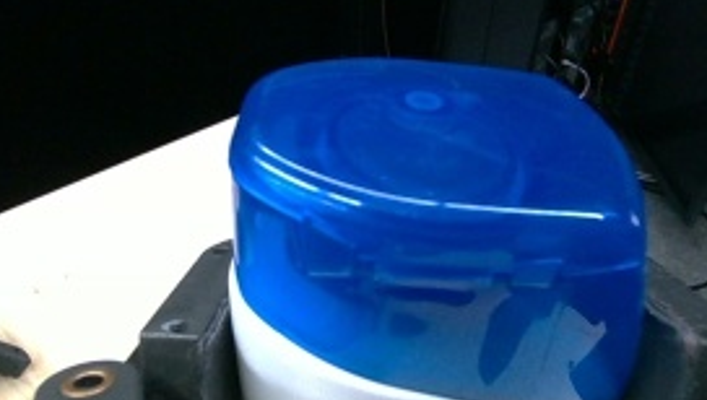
> How far is the bottle near (x=437, y=310) from where the picture was taken? I need it in meters. Leave out the unit.
0.060
> distance camera the point at (x=461, y=393)
I need it in meters. Leave out the unit.
0.064
> From the camera's point of view, is the point at (x=183, y=120) or the point at (x=638, y=92) farther away?
point at (x=638, y=92)
> More than 0.089 m between the camera and the point at (x=424, y=375)? Write 1 for yes and 0 for no.
0
> So how far away from us is the point at (x=11, y=261) in this picture? I need it in meters. Leave out the unit.
0.466
> For this image, determine the depth of the point at (x=206, y=203). I need it in meters. Leave out the unit.
0.523
> What depth would a depth sensor at the camera report for the point at (x=664, y=177)? I need it in meters. Leave out the unit.
1.415
